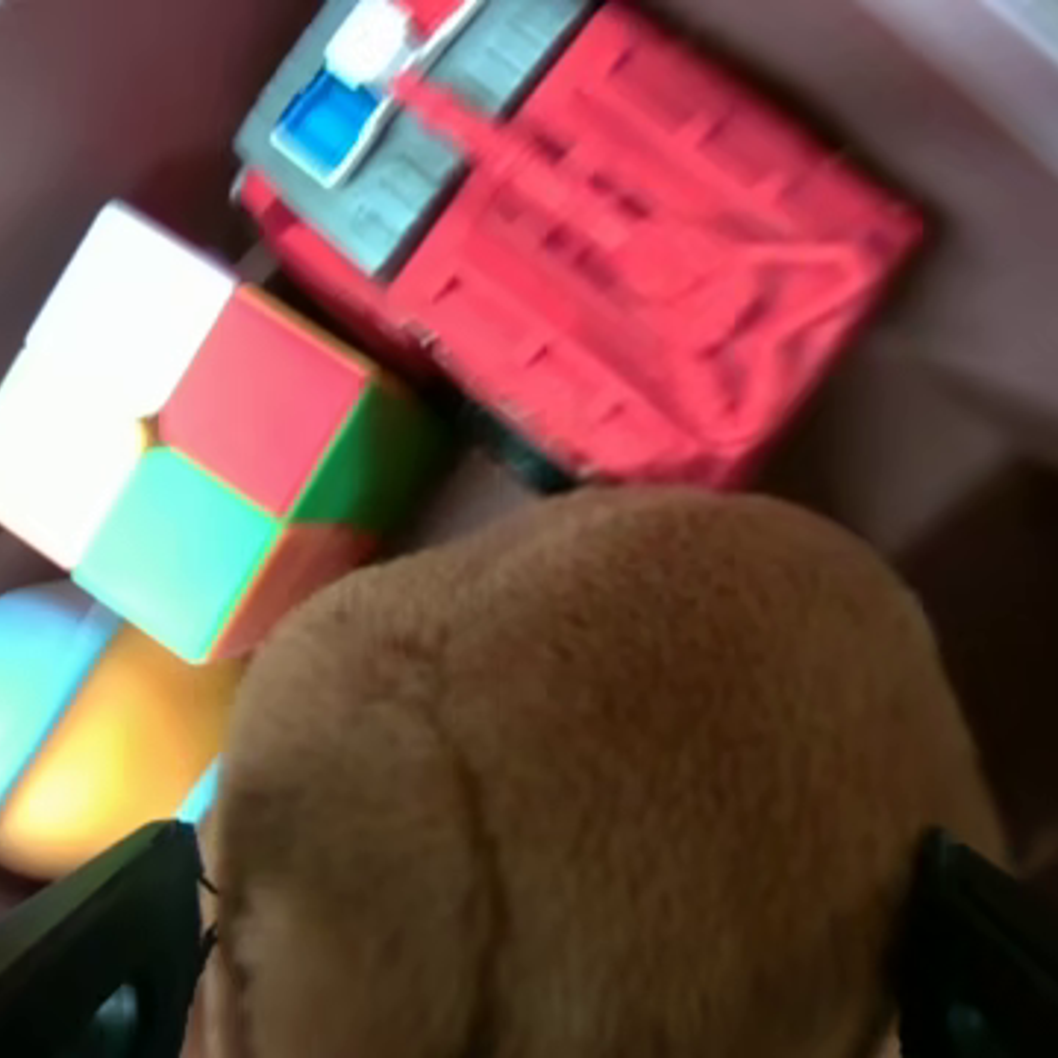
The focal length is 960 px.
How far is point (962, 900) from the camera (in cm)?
7.9
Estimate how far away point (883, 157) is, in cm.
11.4
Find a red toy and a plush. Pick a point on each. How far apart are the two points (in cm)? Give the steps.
Red toy: at (636, 268), depth ~ 11.2 cm
Plush: at (577, 677), depth ~ 8.7 cm
Gap in the image plane ~ 4.5 cm
Depth gap = 11.2 - 8.7 = 2.5 cm
Distance = sqrt(gap in the image plane**2 + depth gap**2) = sqrt(4.5**2 + 2.5**2) = 5.1 cm
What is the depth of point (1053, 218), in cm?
10.0
